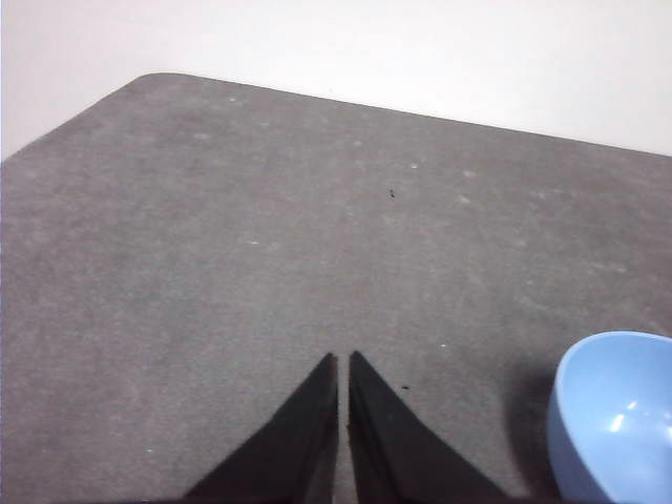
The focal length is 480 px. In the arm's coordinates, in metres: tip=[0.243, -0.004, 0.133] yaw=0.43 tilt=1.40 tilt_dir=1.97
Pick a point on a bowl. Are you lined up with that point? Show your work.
Bowl: pixel (621, 420)
Spot straight below the gripper: below the image
Error right in the image ≈ 0.167 m
Error up in the image ≈ 0.088 m
Image right, in the arm's axes = (cos(yaw), sin(yaw)) = (cos(0.43), sin(0.43)) = (0.909, 0.417)
Image up, in the arm's axes = (-sin(yaw), cos(yaw)) = (-0.417, 0.909)
Move = error right × image right + error up × image up = 0.167 × (0.909, 0.417) + 0.088 × (-0.417, 0.909) = (0.115, 0.150) m
New position = tip + move = (0.243, -0.004) + (0.115, 0.150) = (0.358, 0.146) m
Length of the move = √(0.115² + 0.150²) = 0.189 m
Lined up (within 0.02 m)? 0.189 ≥ 0.02, so no
